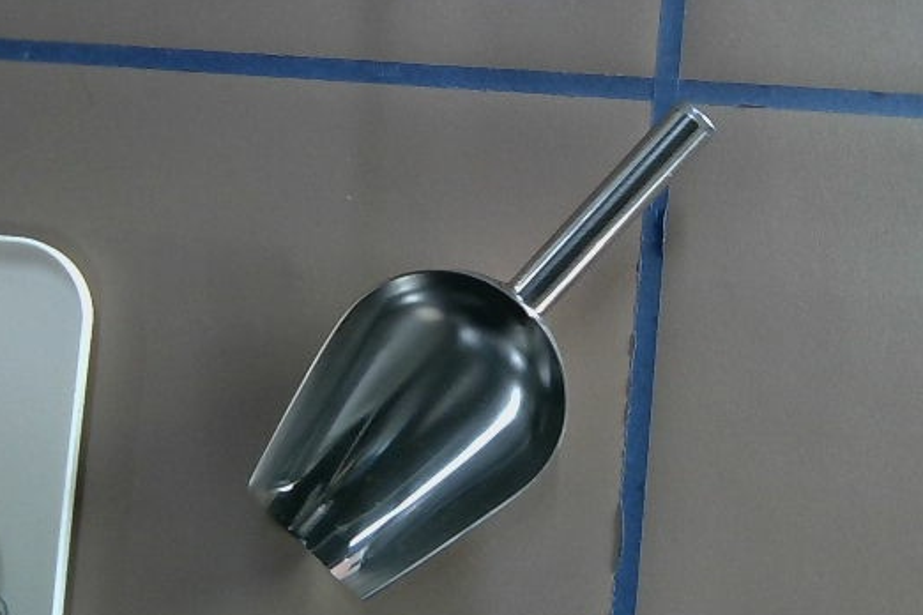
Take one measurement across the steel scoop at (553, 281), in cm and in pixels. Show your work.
Actual span ≈ 23.6 cm
Endpoints: (297, 538), (711, 124)
Span in the image = sqrt((711 - 297)^2 + (538 - 124)^2) = 585 px
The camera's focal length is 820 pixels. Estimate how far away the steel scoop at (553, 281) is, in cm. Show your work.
Depth = focal length * actual span / span in the image = 820 * 23.6 / 585 = 33.1 cm
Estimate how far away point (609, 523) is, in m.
0.352
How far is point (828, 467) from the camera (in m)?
0.347
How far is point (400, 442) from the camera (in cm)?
33.1
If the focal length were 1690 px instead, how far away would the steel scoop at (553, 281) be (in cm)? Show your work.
Depth = focal length * actual span / span in the image = 1690 * 23.6 / 585 = 68.2 cm
